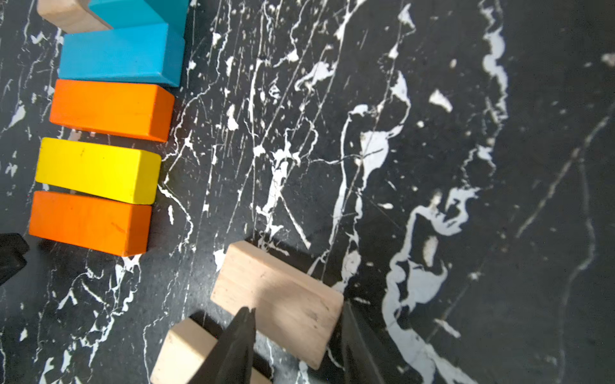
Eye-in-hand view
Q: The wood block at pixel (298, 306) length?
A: It comes to about 5.7 cm.
